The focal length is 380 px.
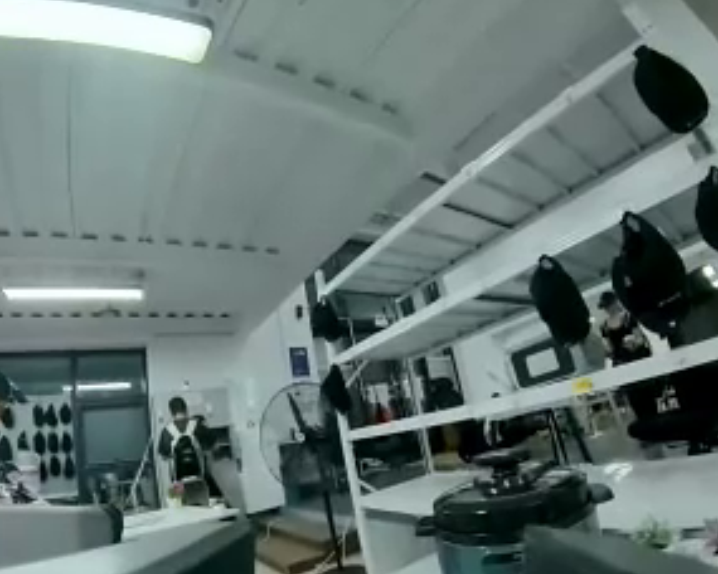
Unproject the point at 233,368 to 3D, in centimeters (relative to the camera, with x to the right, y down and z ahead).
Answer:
(-170.3, 106.7, 492.2)

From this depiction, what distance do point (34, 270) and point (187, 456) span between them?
2319mm

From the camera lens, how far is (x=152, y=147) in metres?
2.274

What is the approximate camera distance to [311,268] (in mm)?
3937

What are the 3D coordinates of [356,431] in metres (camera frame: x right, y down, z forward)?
(-0.019, 0.760, 1.907)

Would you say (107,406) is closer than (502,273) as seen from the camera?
No

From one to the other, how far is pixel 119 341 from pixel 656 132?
5406 mm

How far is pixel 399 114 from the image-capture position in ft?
8.087

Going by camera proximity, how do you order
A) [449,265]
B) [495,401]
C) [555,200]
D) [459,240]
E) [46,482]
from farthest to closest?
[46,482] > [449,265] > [459,240] > [555,200] > [495,401]

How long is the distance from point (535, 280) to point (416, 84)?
171.4 centimetres

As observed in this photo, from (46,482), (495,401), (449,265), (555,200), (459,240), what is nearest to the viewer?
(495,401)

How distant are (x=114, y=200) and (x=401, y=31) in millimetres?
2241

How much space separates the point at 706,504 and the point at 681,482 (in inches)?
9.19

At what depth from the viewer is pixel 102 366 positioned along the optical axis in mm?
4293

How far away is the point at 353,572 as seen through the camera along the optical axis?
7.090 ft

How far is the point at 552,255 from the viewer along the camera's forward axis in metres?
1.087

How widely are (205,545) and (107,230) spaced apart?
11.585ft

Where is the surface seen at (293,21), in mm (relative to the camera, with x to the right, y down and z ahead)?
(-331, -1321, 1738)

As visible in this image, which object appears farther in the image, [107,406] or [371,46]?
[107,406]

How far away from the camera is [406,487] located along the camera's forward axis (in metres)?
1.893

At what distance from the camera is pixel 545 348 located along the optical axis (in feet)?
4.115

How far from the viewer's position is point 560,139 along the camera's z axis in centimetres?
127.8

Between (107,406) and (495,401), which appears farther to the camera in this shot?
(107,406)
